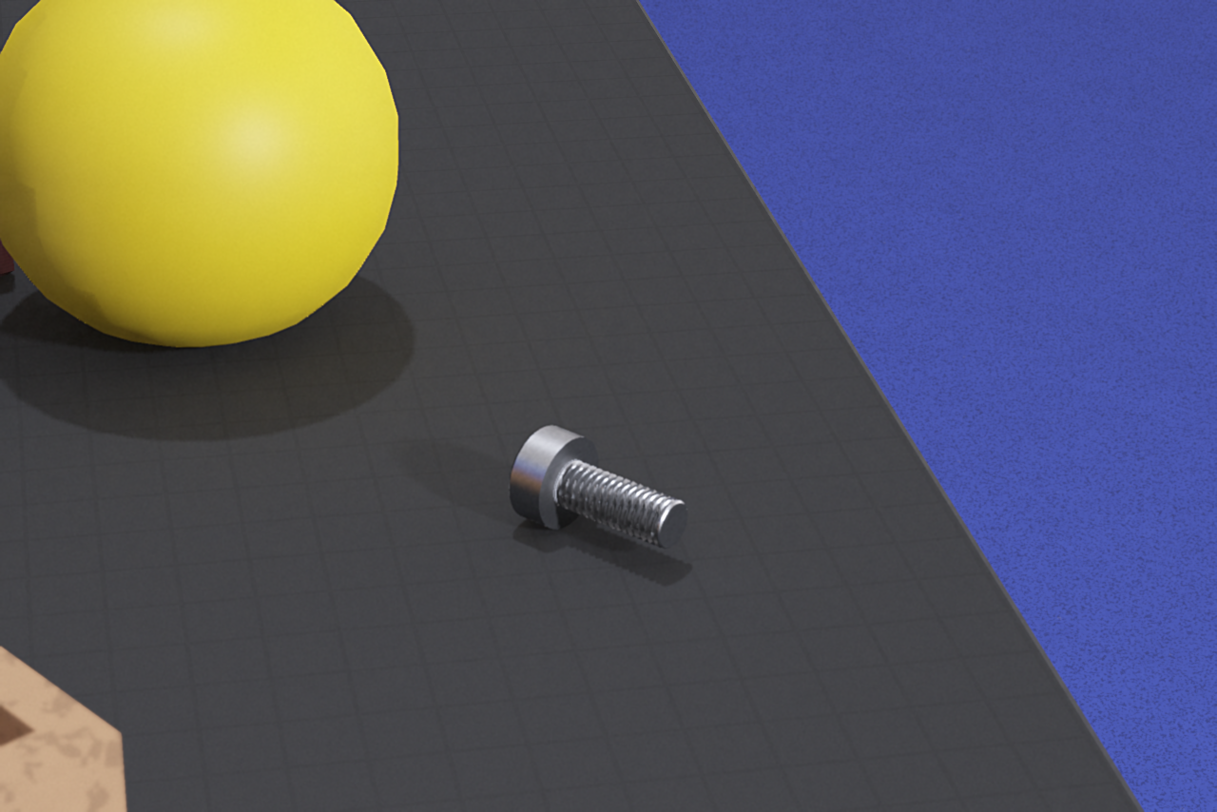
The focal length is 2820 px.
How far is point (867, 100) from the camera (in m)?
3.04
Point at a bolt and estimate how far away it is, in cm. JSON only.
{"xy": [577, 488], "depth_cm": 43.5}
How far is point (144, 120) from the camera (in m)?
0.45
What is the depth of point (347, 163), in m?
0.47
